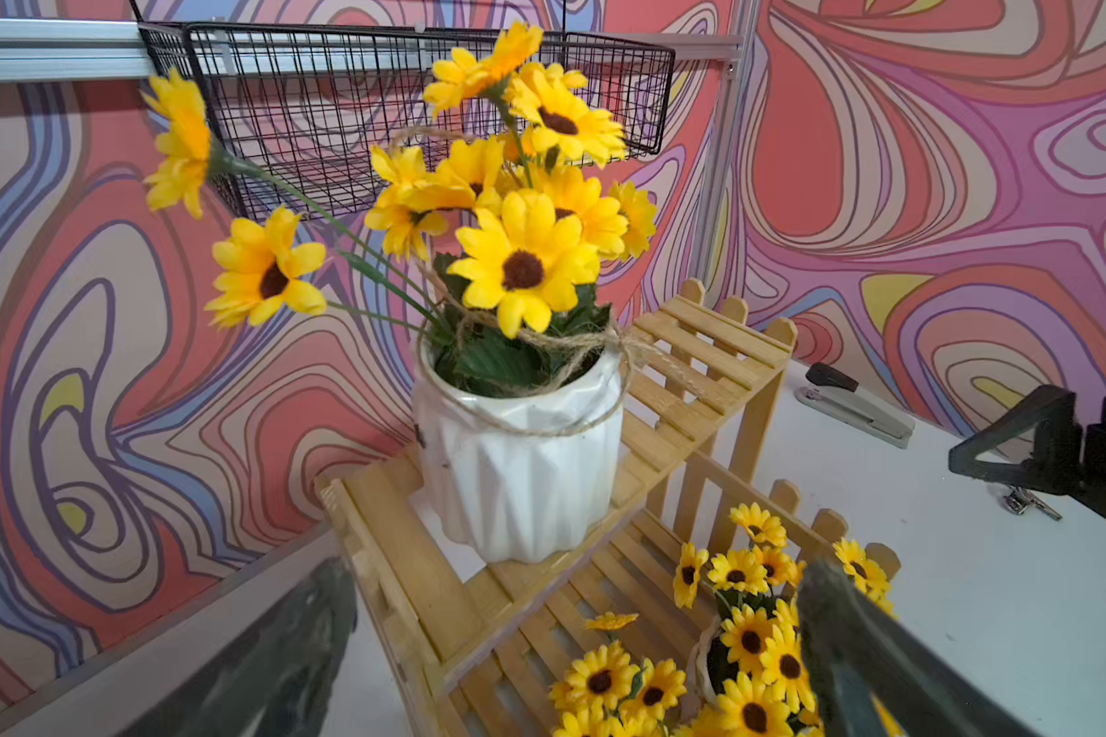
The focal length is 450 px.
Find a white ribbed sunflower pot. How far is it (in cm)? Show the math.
Pixel: (518, 491)
Edges: (420, 449), (617, 459)
Size in pixels = sqrt((617 - 420)^2 + (459 - 449)^2) = 197 px
Real size ≈ 7.9 cm
Depth = focal length * real size / size in pixels = 450 * 7.9 / 197 = 18.0 cm
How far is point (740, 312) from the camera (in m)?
0.345
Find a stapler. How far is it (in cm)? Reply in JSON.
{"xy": [834, 396], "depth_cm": 67.6}
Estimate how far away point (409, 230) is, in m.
0.142
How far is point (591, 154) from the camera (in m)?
0.132
